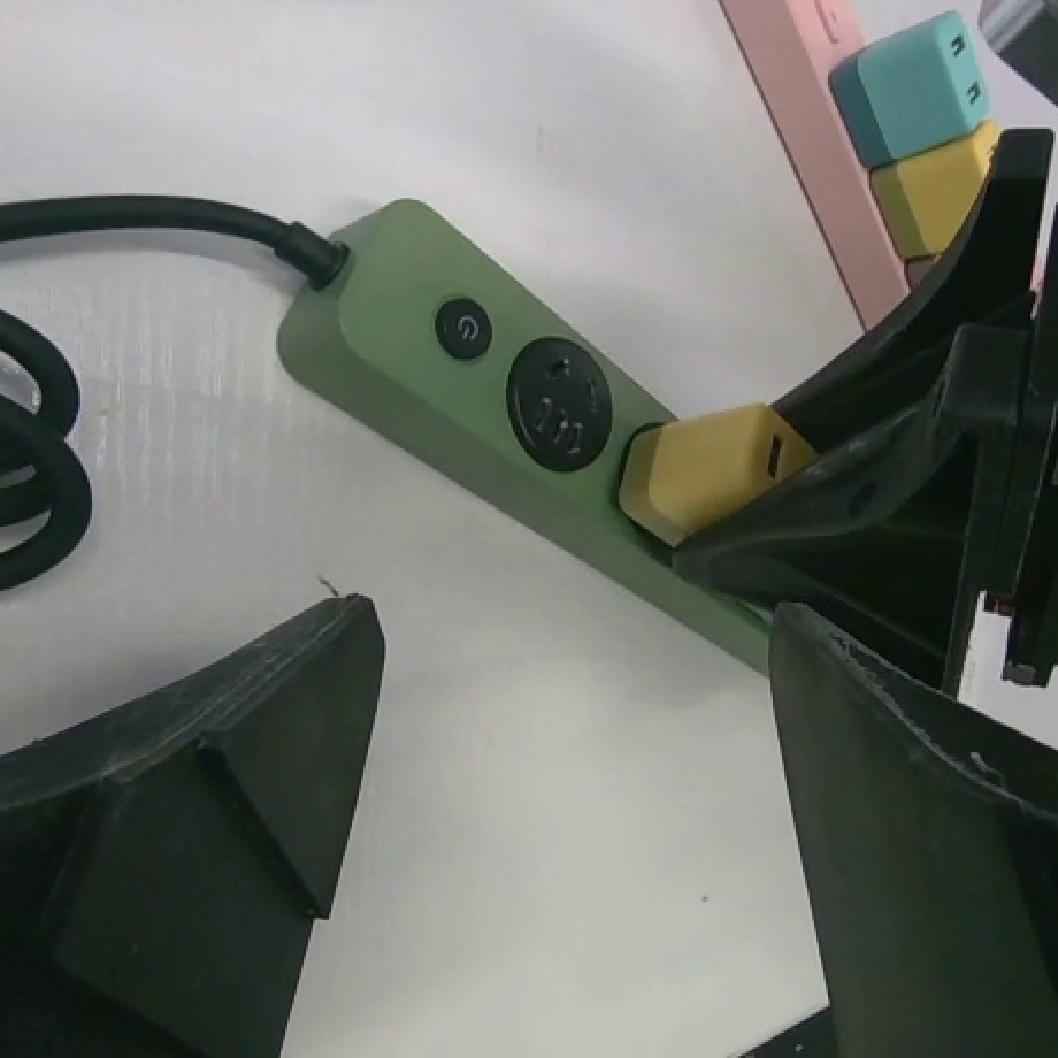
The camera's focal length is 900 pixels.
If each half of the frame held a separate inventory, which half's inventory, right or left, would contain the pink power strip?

Right

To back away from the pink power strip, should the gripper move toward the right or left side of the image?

Left

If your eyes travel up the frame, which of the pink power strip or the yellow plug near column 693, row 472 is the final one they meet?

The pink power strip

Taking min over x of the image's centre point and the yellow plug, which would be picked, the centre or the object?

The centre

